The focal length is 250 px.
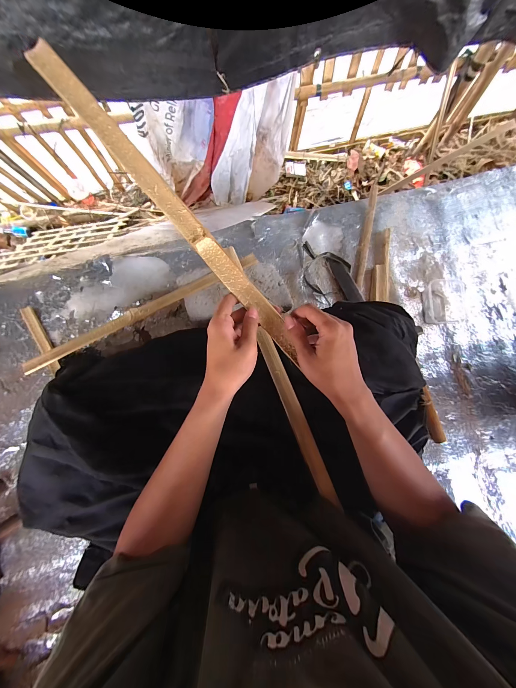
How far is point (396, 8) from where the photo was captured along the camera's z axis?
65.6 cm

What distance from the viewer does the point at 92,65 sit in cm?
61.7

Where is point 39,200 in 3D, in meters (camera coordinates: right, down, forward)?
(-1.094, -0.719, 1.227)

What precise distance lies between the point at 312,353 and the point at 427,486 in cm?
21.1

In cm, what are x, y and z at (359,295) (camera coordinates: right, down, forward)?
(25.2, -12.0, 60.9)

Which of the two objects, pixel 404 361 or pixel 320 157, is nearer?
pixel 404 361

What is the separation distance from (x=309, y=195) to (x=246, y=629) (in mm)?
1411

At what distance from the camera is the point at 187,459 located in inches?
11.72

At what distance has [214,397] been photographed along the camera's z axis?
0.294 meters

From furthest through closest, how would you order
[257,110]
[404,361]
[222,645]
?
[257,110] > [404,361] > [222,645]

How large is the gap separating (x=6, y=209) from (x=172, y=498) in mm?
1767

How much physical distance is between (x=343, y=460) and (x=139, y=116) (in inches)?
44.14

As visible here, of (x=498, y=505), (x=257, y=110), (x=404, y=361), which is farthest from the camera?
(x=257, y=110)

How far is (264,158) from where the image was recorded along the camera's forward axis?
1038 mm

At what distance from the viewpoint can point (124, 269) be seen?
617 mm

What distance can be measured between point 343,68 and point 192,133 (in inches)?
23.73

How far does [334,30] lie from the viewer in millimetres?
690

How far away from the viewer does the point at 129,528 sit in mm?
295

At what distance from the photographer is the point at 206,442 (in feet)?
1.008

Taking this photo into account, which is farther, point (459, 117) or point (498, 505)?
point (459, 117)

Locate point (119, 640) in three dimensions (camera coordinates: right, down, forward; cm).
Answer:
(-11.7, 25.2, 20.8)

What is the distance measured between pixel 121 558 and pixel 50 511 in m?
0.165

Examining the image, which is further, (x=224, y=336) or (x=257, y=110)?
(x=257, y=110)
